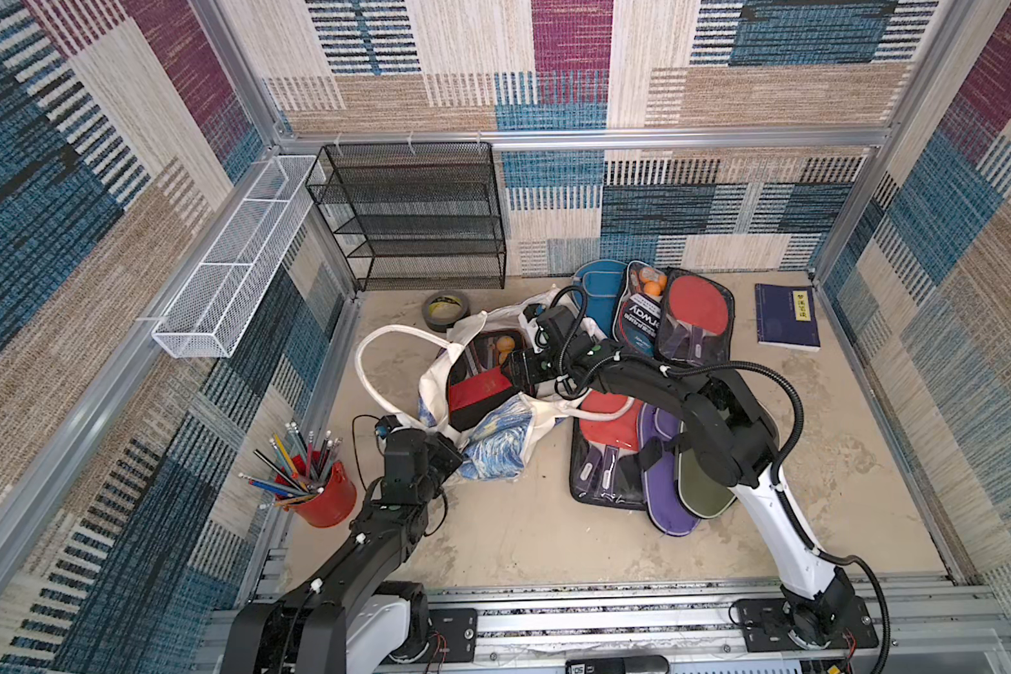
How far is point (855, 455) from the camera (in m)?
0.93
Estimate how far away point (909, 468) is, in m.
0.96
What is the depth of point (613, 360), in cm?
73.4
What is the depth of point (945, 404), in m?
0.87
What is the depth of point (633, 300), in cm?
109.0
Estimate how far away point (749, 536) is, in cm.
83.9
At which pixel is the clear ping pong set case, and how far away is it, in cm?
(638, 312), 108.3 cm
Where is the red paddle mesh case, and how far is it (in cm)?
(696, 333), 106.4 cm
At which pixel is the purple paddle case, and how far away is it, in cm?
(662, 500), 84.5 cm
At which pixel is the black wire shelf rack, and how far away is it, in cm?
(431, 211), 111.8 cm
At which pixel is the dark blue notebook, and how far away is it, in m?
(787, 315), 1.141 m
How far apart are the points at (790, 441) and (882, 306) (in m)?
0.64
